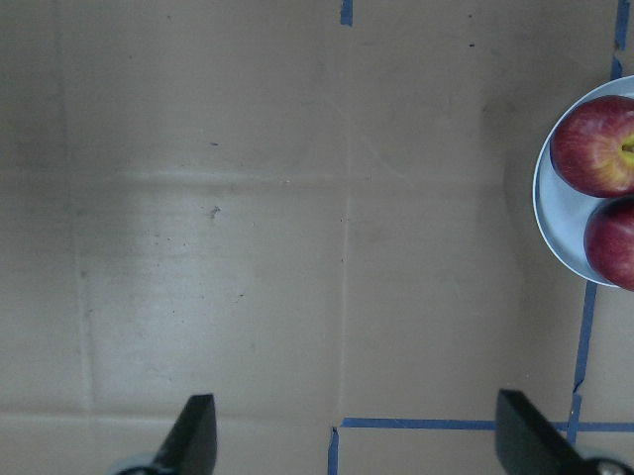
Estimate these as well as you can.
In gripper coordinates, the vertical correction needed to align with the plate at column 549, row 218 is 5.2 centimeters up.
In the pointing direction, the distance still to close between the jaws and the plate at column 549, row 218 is 25.5 centimeters.
